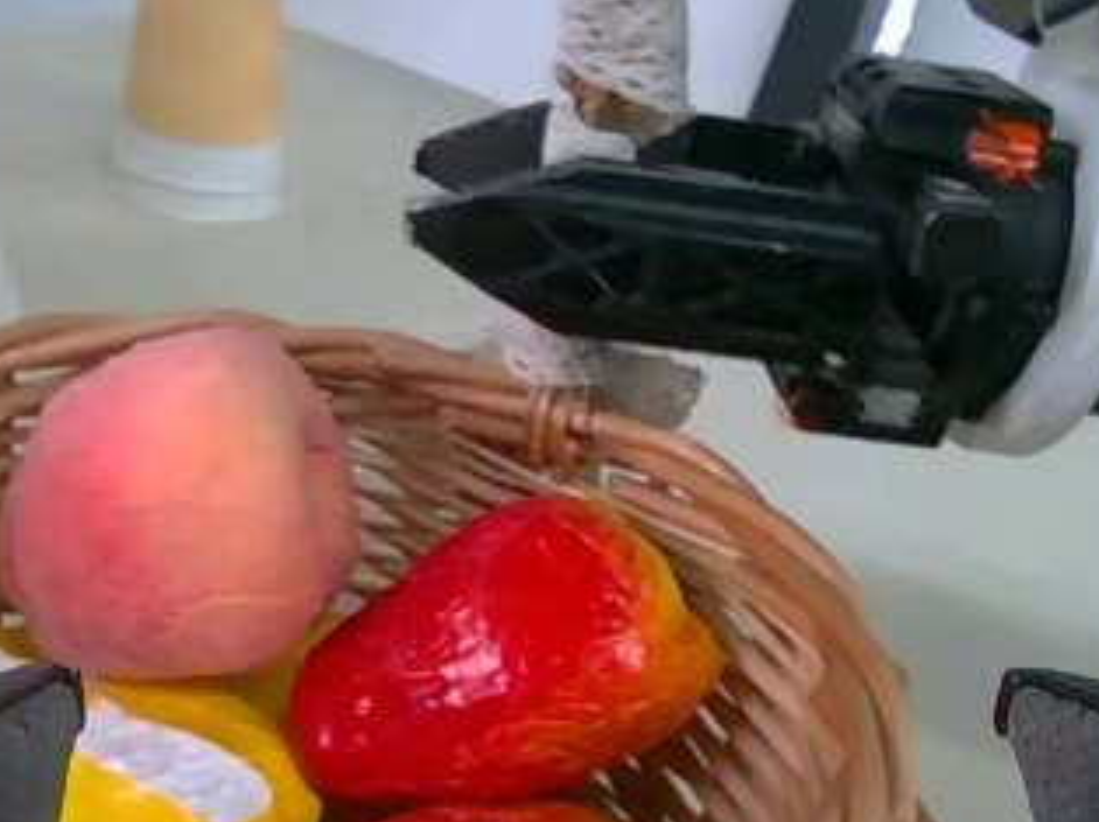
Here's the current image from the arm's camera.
[request] In normalised coordinates running from -1 at the left edge to +1 at the right edge, is the peach's horizontal coordinate negative or positive?
a) positive b) negative
[reply] b
[request] If the peach were pushed sideways toward the image's nearest edge, would it go right or left?
a) left b) right
[reply] a
